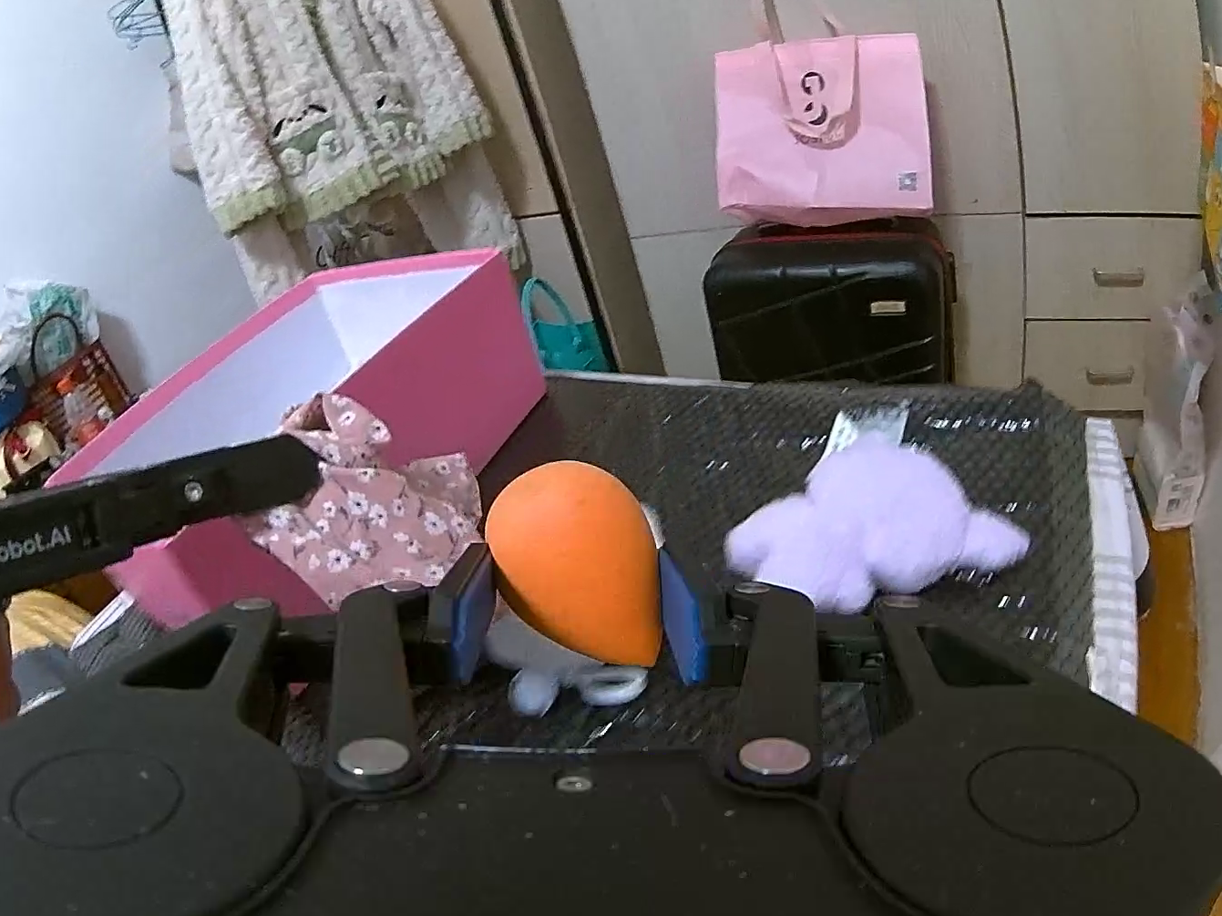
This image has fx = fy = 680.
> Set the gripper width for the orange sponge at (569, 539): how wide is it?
1.2 in
